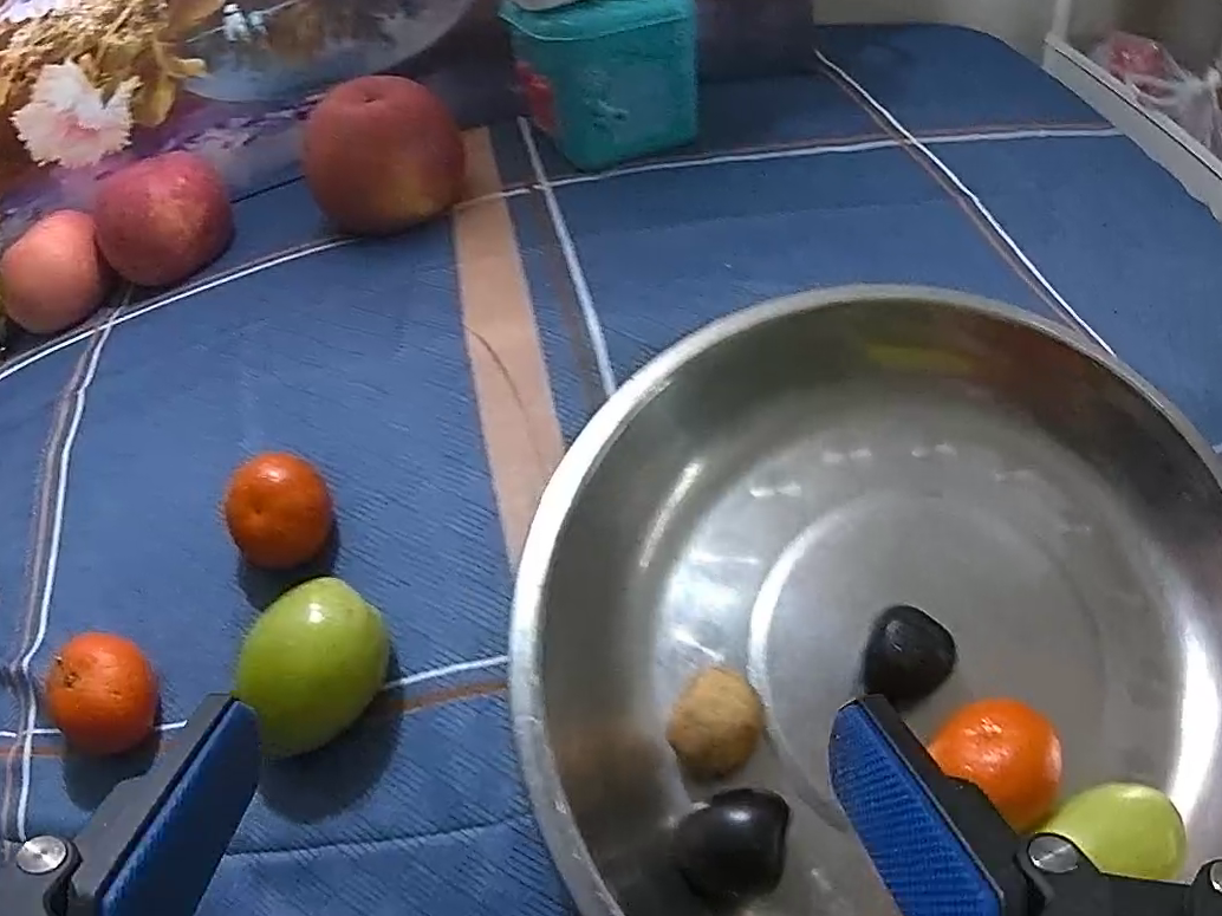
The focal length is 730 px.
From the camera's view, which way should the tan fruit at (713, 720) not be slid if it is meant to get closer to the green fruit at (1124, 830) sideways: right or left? left
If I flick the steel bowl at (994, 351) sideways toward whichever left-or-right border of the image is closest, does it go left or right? right
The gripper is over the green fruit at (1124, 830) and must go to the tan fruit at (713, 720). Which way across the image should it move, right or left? left
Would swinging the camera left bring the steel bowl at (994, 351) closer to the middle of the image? no
